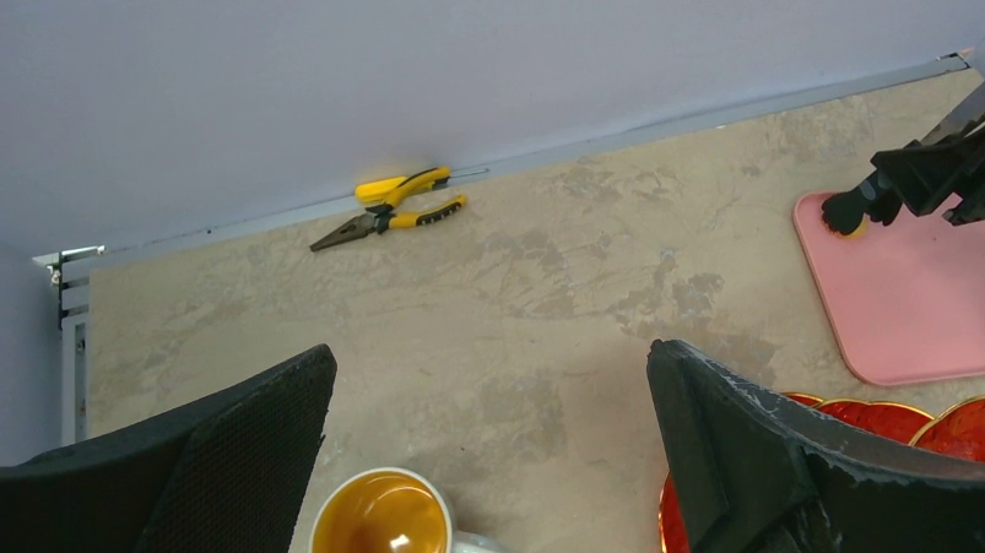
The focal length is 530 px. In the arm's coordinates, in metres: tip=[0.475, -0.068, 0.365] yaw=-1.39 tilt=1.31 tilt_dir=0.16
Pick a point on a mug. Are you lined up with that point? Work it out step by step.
Mug: pixel (384, 515)
Where the gripper would land, going straight down: (486, 476)
Gap right in the image ≈ -0.081 m
Gap up in the image ≈ -0.032 m
Image right, in the arm's axes = (cos(yaw), sin(yaw)) = (cos(-1.39), sin(-1.39)) = (0.180, -0.984)
Image up, in the arm's axes = (-sin(yaw), cos(yaw)) = (0.984, 0.180)
Move = gap right × image right + gap up × image up = -0.081 × (0.180, -0.984) + (-0.032) × (0.984, 0.180) = (-0.046, 0.074) m
New position = tip + move = (0.475, -0.068) + (-0.046, 0.074) = (0.429, 0.006) m
Length of the move = √((-0.046)² + 0.074²) = 0.087 m
Lined up (within 0.02 m)? 0.087 ≥ 0.02, so no
